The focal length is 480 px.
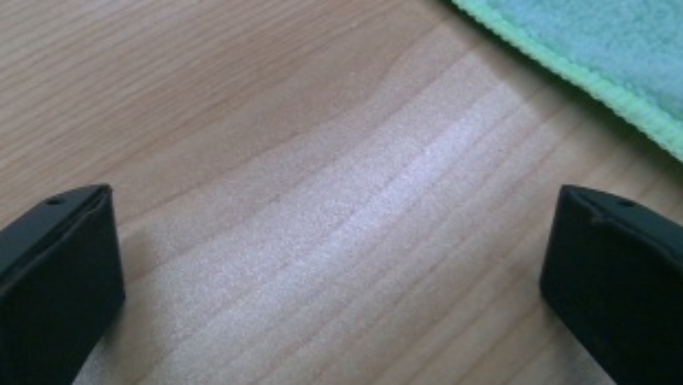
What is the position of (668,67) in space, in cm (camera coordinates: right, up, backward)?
(8.3, 3.2, -13.0)

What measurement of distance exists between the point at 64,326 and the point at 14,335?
1.1 cm

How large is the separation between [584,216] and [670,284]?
0.018m

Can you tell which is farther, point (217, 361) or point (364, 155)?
point (364, 155)

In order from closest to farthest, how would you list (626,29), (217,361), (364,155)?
1. (217,361)
2. (364,155)
3. (626,29)

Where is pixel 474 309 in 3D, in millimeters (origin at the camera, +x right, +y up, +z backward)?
(27, -24, -100)

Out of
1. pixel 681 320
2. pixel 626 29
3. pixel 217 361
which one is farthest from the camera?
pixel 626 29

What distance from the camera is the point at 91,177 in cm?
10.5

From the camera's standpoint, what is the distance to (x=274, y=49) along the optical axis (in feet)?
0.407

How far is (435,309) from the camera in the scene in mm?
100

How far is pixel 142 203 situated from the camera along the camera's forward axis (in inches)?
4.07

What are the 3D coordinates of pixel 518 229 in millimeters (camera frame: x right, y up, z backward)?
(39, -8, -109)

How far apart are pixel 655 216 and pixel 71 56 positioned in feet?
0.427

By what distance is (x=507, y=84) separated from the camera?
0.412 feet

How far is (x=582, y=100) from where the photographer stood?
0.412 feet

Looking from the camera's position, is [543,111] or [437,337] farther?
[543,111]

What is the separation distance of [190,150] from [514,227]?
7.5cm

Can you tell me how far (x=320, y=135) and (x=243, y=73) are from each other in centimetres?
2.6

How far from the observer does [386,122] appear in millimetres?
118

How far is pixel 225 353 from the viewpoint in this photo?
0.092m

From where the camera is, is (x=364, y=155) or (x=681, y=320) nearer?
(x=681, y=320)

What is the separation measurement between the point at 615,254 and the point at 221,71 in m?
0.094

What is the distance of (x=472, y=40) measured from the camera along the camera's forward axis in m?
0.131
